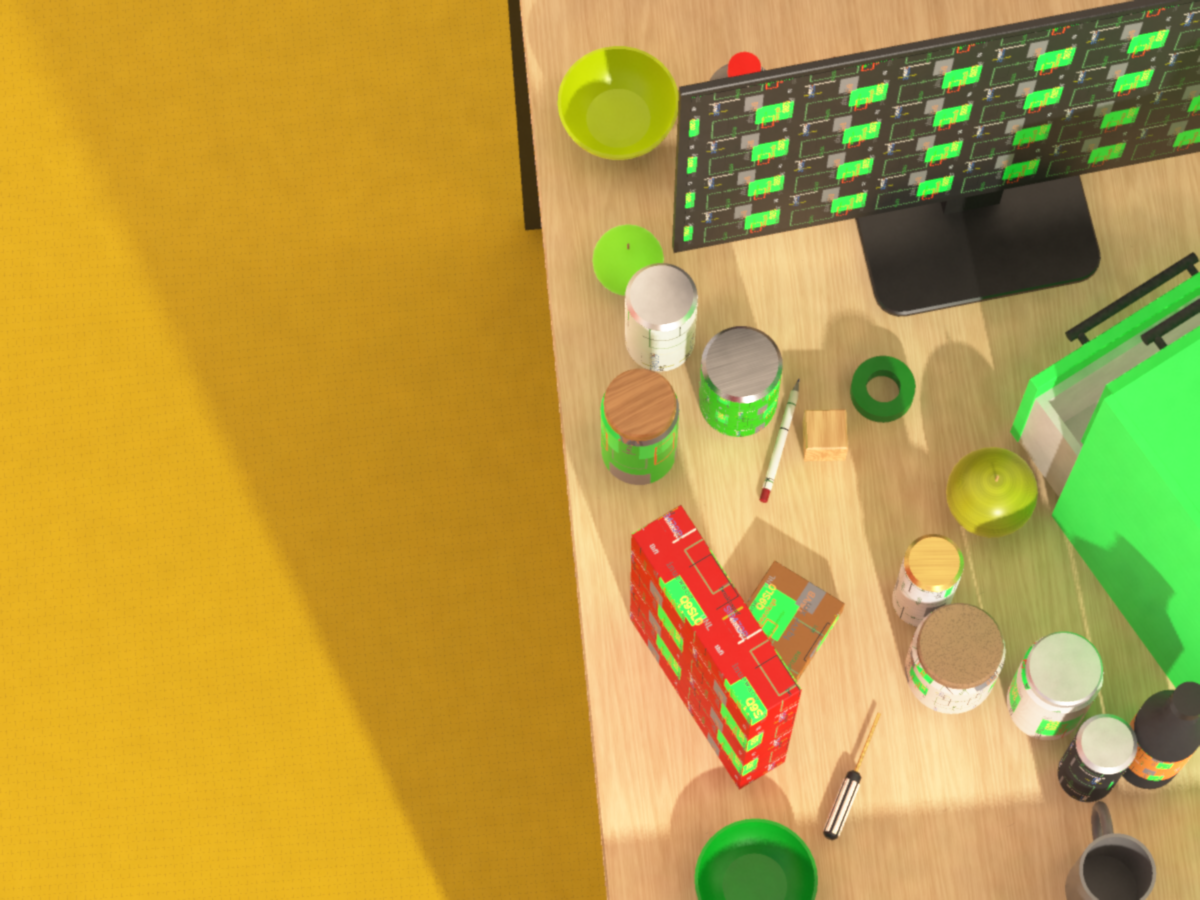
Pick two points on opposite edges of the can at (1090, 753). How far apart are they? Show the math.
Physical span ≈ 5.0 cm
Edge pixels: (1072, 741), (1121, 774)
Span in the image = √((1121 − 1072)² + (774 − 741)²) = 59 px
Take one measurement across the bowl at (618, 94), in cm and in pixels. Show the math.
Physical span ≈ 10.9 cm
Edge pixels: (618, 46), (618, 159)
Span in the image = 159 − 46 = 113 px
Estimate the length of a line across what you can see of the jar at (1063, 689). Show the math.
Physical span ≈ 7.1 cm
Edge pixels: (1019, 667), (1091, 703)
Span in the image = √((1091 − 1019)² + (703 − 667)²) = 80 px
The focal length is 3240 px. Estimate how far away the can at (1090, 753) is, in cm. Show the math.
Depth = focal length × physical span ÷ span in the image = 3240 × 5.0 ÷ 59 = 274.6 cm
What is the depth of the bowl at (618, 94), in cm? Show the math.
Depth = focal length × physical span ÷ span in the image = 3240 × 10.9 ÷ 113 = 312.5 cm
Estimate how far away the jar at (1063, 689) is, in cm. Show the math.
Depth = focal length × physical span ÷ span in the image = 3240 × 7.1 ÷ 80 = 287.6 cm
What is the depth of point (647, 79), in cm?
312.2
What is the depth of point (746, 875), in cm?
290.3
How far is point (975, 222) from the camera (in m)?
3.085
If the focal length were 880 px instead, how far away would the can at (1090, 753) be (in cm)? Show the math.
Depth = focal length × physical span ÷ span in the image = 880 × 5.0 ÷ 59 = 74.6 cm
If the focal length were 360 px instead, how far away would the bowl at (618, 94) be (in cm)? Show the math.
Depth = focal length × physical span ÷ span in the image = 360 × 10.9 ÷ 113 = 34.7 cm
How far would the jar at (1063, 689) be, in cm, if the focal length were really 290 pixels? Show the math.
Depth = focal length × physical span ÷ span in the image = 290 × 7.1 ÷ 80 = 25.7 cm
